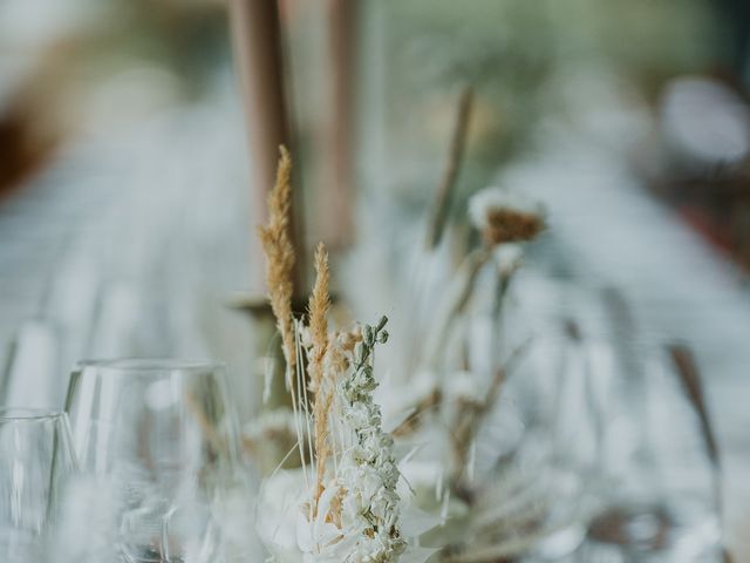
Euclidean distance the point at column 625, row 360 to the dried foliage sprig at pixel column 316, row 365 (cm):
34.2
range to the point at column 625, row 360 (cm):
88.6
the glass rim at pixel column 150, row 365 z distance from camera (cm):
66.6
